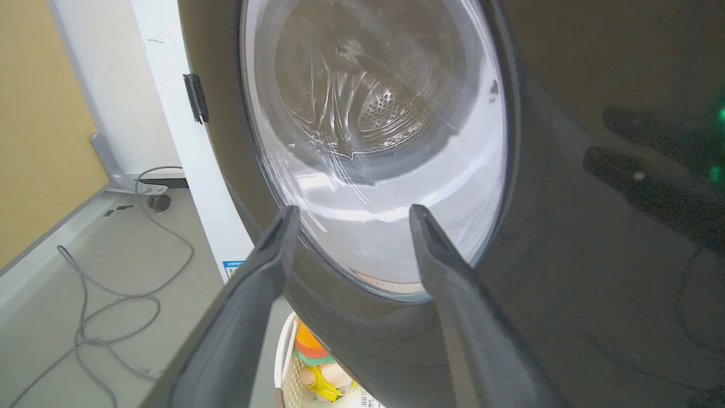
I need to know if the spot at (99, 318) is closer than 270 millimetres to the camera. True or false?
false

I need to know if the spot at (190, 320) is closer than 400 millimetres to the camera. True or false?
false

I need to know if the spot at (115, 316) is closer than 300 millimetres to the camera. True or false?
false

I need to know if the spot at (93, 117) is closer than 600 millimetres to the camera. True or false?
false

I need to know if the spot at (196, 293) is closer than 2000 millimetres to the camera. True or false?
true

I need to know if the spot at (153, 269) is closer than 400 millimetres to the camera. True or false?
false

